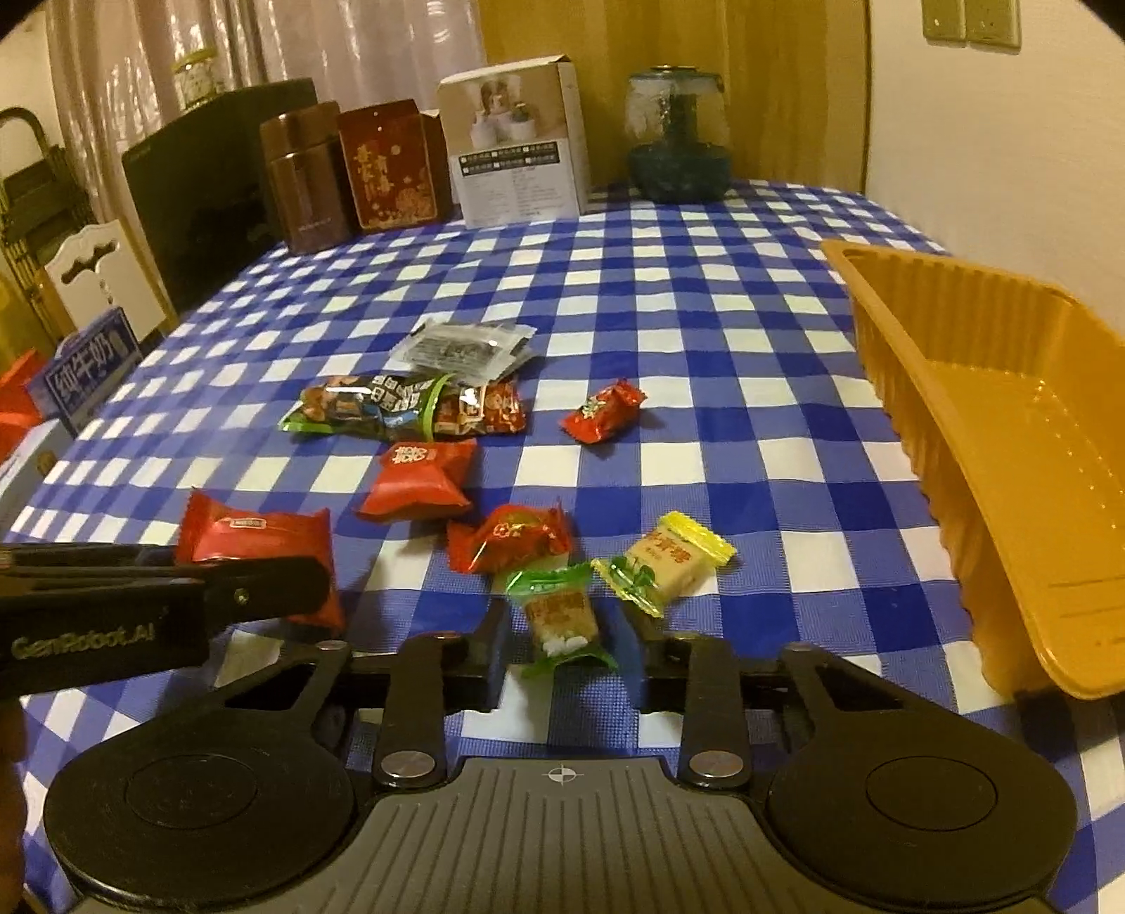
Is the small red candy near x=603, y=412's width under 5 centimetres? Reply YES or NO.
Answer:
YES
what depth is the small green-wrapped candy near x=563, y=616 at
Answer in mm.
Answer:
163 millimetres
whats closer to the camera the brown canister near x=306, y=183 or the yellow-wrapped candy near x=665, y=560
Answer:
The yellow-wrapped candy
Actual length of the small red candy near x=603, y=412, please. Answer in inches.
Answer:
1.6 inches
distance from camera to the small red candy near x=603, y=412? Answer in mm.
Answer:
238 millimetres
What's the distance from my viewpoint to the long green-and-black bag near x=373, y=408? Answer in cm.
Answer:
26.1 centimetres
